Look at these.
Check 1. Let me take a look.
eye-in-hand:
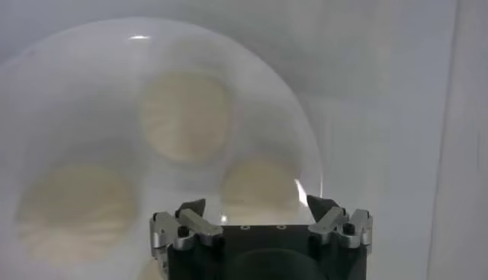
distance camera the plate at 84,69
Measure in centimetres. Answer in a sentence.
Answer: From the look of it, the plate at 84,69 is 19.9 cm from the camera.
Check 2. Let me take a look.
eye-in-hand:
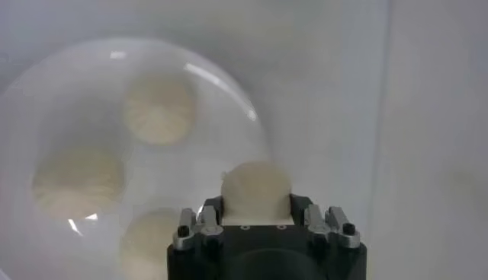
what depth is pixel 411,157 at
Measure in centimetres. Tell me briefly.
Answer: In camera coordinates, pixel 411,157 has a depth of 45.2 cm.
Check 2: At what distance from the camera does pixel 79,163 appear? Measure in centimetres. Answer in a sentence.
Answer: Relative to the camera, pixel 79,163 sits at a depth of 27.7 cm.
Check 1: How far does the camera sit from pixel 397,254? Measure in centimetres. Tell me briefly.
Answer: The camera sees pixel 397,254 at a depth of 34.7 cm.
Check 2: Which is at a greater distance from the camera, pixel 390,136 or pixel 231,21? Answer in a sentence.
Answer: Of the two, pixel 390,136 and pixel 231,21, the farther is pixel 390,136.
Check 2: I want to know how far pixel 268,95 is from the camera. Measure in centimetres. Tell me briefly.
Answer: The z-distance from the camera to pixel 268,95 is 36.3 cm.
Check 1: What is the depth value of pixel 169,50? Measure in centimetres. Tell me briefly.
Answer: Pixel 169,50 is at a depth of 21.8 cm.
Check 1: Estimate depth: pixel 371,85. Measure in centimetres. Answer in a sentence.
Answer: Relative to the camera, pixel 371,85 sits at a depth of 31.7 cm.
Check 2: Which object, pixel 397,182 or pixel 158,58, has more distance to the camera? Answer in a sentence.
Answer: Given pixel 397,182 and pixel 158,58, the farther one from the lens is pixel 397,182.
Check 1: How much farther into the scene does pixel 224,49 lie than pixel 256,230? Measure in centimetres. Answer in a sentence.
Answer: Pixel 224,49 sits deeper in the scene than pixel 256,230, by 6.9 cm.
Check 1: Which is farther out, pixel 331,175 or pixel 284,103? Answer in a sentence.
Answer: Of the two, pixel 331,175 and pixel 284,103, the farther is pixel 331,175.
